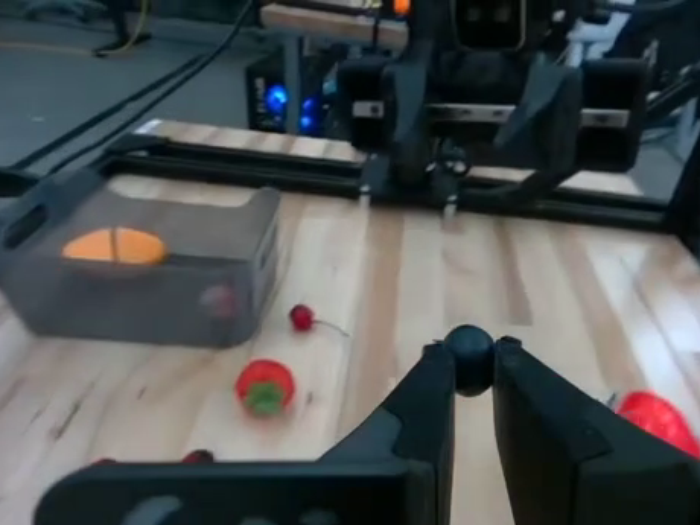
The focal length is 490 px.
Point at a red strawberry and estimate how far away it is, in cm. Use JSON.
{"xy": [265, 381], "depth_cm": 33.3}
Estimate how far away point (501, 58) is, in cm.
29.8
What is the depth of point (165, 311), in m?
0.367
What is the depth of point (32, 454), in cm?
29.8
